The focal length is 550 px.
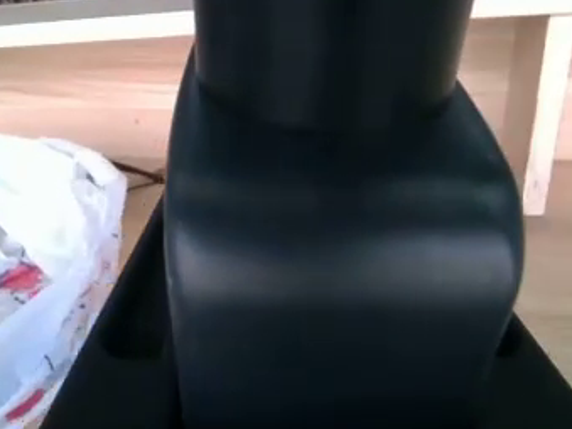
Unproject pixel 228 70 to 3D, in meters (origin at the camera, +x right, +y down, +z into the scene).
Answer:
(-0.006, -0.016, 0.064)

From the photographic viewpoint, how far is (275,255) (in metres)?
0.06

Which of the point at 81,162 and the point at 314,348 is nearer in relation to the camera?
the point at 314,348

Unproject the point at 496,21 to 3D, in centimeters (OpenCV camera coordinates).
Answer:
(17.8, -16.3, 48.4)

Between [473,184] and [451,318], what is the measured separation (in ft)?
0.05

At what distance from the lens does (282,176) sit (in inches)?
2.27

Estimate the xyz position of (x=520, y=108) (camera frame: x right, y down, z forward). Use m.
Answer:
(0.188, -0.084, 0.461)

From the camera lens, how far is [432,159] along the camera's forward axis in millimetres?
60

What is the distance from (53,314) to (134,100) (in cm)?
31.6

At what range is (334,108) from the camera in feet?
0.20

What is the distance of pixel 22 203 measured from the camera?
1.547ft

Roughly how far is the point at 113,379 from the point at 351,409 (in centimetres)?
3.2

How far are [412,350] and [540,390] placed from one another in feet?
0.09

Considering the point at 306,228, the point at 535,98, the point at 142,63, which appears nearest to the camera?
the point at 306,228

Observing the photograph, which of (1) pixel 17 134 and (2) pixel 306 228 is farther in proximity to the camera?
(1) pixel 17 134

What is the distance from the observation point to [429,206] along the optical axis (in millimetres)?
58

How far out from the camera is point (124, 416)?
7.1 centimetres

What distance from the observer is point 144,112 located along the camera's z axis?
60.2 cm

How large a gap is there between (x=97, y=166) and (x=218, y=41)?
415 millimetres

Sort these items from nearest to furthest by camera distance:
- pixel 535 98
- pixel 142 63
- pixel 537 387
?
pixel 537 387 → pixel 535 98 → pixel 142 63

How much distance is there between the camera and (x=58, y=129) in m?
0.63

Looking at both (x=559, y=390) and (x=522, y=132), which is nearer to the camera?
(x=559, y=390)
